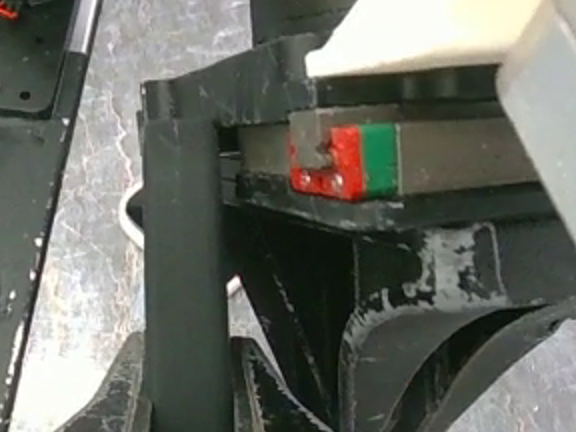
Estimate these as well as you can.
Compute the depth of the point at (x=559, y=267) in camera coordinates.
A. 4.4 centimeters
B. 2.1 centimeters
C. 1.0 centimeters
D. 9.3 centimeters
D
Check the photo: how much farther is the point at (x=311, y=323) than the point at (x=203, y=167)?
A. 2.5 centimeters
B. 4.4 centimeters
B
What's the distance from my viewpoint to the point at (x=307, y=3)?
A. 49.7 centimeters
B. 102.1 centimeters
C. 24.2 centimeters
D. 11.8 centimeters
D
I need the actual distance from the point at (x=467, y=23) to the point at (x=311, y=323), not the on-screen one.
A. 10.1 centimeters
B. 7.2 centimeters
A
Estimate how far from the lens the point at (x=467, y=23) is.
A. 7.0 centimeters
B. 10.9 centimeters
A
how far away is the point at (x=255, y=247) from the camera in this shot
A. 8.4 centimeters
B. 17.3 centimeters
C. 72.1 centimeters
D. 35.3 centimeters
B
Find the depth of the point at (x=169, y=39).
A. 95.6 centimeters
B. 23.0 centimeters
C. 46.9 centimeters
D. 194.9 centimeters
C
